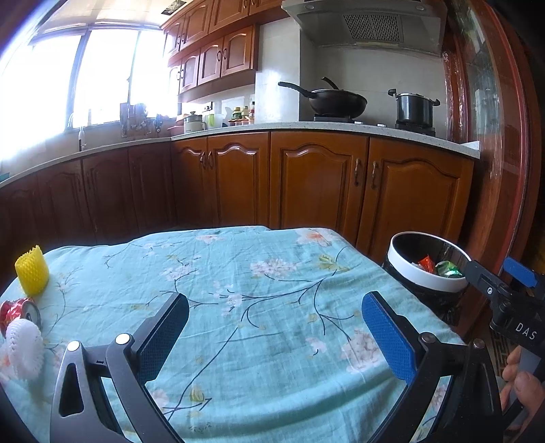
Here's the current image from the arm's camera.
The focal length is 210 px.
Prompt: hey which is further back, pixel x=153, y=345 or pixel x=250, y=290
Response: pixel x=250, y=290

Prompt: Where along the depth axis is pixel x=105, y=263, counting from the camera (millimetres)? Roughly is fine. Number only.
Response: 330

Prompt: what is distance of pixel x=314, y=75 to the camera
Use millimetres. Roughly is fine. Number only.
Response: 1140

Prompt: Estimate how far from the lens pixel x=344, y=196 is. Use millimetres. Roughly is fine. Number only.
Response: 869

